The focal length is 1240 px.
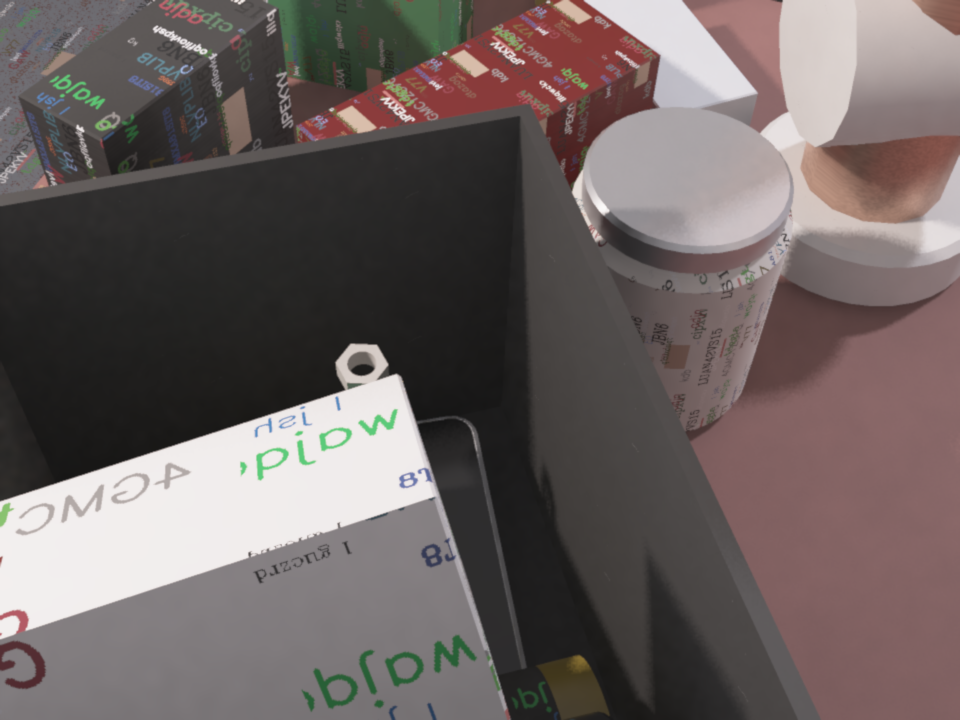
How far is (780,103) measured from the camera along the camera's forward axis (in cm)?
68.9

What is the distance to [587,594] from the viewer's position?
46.8 centimetres

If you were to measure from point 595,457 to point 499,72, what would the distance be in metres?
0.224

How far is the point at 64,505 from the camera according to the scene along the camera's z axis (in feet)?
1.053

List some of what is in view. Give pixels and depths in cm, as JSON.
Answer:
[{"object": "jar", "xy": [691, 243], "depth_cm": 45.6}]

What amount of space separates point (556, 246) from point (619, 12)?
0.992 ft

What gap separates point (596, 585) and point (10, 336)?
22.6 centimetres

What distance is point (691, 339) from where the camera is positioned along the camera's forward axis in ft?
1.607

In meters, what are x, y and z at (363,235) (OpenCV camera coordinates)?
(-0.042, -0.044, 0.444)

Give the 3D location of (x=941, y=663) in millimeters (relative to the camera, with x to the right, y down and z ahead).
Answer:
(180, 118, 484)

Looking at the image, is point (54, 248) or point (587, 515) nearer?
point (54, 248)

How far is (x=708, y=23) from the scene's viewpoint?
2.400ft

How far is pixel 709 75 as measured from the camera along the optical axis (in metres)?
0.638

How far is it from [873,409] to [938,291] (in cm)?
8.0

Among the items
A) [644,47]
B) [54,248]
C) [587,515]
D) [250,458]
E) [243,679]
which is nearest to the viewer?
[243,679]

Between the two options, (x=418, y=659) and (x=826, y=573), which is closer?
(x=418, y=659)

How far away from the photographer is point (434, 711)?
0.311 m

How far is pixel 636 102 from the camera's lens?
0.591 metres
